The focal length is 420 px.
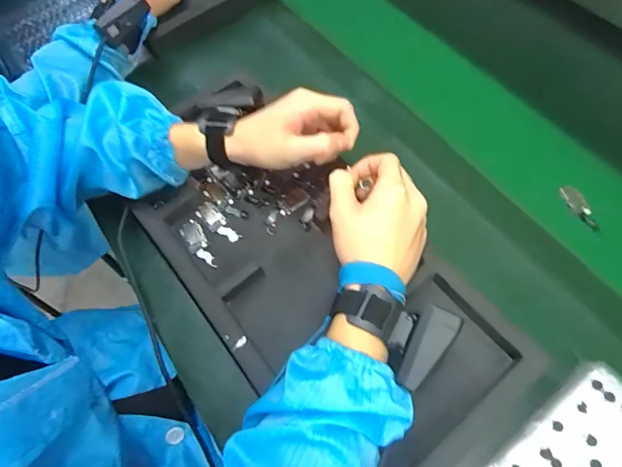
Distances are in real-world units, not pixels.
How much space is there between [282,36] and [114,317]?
1.494ft

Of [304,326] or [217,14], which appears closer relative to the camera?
[304,326]

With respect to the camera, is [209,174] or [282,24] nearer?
[209,174]

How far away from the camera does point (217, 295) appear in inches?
16.39

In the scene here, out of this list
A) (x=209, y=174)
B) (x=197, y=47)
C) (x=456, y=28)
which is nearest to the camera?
(x=209, y=174)

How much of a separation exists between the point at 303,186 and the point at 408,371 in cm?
23.7

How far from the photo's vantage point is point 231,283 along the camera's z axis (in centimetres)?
42.3

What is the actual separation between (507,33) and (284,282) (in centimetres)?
59.3

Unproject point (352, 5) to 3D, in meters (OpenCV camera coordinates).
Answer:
(0.066, -0.366, 0.670)

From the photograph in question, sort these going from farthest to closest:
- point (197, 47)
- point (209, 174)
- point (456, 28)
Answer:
point (456, 28) → point (197, 47) → point (209, 174)

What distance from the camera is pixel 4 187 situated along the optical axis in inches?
15.77

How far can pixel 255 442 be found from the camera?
301 millimetres

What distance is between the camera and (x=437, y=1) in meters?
0.746

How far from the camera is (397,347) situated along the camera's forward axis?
13.46 inches

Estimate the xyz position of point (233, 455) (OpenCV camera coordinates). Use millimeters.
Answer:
(-55, 159, 299)

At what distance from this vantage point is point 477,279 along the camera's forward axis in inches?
17.49

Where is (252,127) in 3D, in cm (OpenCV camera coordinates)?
(-5.9, -10.7, 42.0)

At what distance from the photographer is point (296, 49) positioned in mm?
600

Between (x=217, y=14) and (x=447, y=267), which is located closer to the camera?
(x=447, y=267)

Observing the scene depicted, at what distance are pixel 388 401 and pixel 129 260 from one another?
31.0cm

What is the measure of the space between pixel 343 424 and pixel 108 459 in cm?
16.5

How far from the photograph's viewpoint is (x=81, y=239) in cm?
72.1

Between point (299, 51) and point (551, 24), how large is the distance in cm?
41.0
